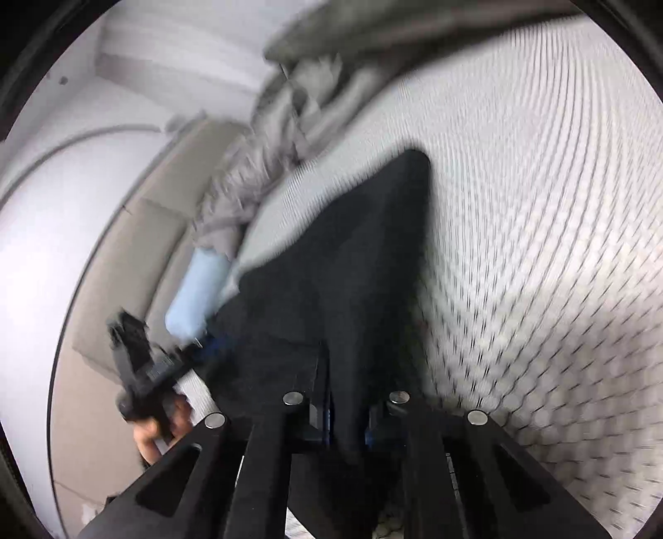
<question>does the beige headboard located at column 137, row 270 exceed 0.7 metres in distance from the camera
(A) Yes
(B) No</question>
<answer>(A) Yes</answer>
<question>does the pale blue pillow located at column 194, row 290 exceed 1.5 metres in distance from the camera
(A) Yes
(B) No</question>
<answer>(B) No</answer>
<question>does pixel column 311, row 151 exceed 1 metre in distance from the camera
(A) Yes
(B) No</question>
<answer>(B) No</answer>
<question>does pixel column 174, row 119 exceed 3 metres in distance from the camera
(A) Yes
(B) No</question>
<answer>(B) No</answer>
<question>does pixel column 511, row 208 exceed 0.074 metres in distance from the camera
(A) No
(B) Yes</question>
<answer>(B) Yes</answer>
